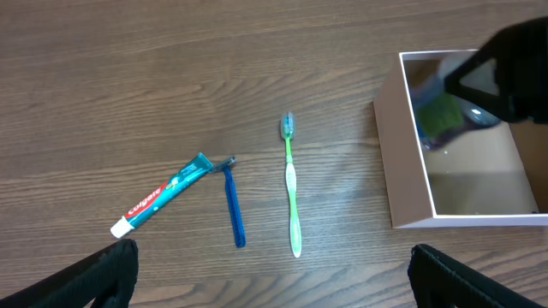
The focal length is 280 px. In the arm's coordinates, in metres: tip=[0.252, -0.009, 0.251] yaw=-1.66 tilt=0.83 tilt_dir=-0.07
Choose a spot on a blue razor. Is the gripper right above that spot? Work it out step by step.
Blue razor: pixel (233, 210)
Where the gripper would land: (279, 259)
Error right in the image: about -0.059 m
Error up in the image: about 0.060 m
Image right, in the arm's axes = (cos(yaw), sin(yaw)) = (cos(-1.66), sin(-1.66)) = (-0.089, -0.996)
Image up, in the arm's axes = (-sin(yaw), cos(yaw)) = (0.996, -0.089)
Move = error right * image right + error up * image up = -0.059 * (-0.089, -0.996) + 0.060 * (0.996, -0.089) = (0.065, 0.053) m
Goal = tip + move = (0.252, -0.009) + (0.065, 0.053) = (0.317, 0.044) m
Length of the move = sqrt(0.065^2 + 0.053^2) = 0.084 m
Lined up (within 0.02 m)? 0.084 >= 0.02, so no
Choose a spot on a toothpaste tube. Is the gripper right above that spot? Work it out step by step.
Toothpaste tube: pixel (163, 197)
Where the gripper would land: (279, 259)
Error right in the image: about -0.147 m
Error up in the image: about 0.074 m
Image right, in the arm's axes = (cos(yaw), sin(yaw)) = (cos(-1.66), sin(-1.66)) = (-0.089, -0.996)
Image up, in the arm's axes = (-sin(yaw), cos(yaw)) = (0.996, -0.089)
Move = error right * image right + error up * image up = -0.147 * (-0.089, -0.996) + 0.074 * (0.996, -0.089) = (0.087, 0.140) m
Goal = tip + move = (0.252, -0.009) + (0.087, 0.140) = (0.339, 0.131) m
Length of the move = sqrt(0.087^2 + 0.140^2) = 0.165 m
Lined up (within 0.02 m)? 0.165 >= 0.02, so no
